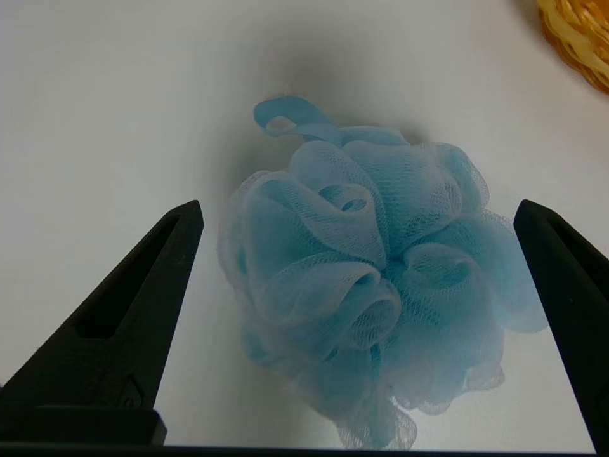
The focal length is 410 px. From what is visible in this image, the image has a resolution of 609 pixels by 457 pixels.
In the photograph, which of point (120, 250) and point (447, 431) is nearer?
point (447, 431)

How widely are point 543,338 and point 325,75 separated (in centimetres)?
21.3

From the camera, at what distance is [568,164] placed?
10.02 inches

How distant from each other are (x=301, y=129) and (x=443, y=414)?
0.19 metres

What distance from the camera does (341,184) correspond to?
0.498ft

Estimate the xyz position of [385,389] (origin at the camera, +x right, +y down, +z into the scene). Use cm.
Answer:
(2.8, 5.6, 14.1)

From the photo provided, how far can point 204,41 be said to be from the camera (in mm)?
272

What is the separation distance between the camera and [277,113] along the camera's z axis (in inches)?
10.33

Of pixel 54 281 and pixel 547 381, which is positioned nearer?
pixel 547 381

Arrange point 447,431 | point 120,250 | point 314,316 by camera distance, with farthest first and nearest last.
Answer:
point 120,250
point 447,431
point 314,316

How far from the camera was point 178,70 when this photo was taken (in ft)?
0.89

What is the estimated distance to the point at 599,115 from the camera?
0.26m

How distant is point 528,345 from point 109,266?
0.26 metres

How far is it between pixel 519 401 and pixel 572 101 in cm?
19.3

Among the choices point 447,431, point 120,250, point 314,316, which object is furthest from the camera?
point 120,250

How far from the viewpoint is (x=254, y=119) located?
0.870ft

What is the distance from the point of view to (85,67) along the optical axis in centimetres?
27.2

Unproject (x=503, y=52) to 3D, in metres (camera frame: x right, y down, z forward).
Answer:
(0.131, -0.116, 0.264)

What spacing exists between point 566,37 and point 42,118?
32.8 cm

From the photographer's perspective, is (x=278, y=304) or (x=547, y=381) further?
(x=547, y=381)

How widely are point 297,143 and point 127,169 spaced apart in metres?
0.11

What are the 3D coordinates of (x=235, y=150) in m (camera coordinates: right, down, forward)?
(-0.043, -0.049, 0.263)

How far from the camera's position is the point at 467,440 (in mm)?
237
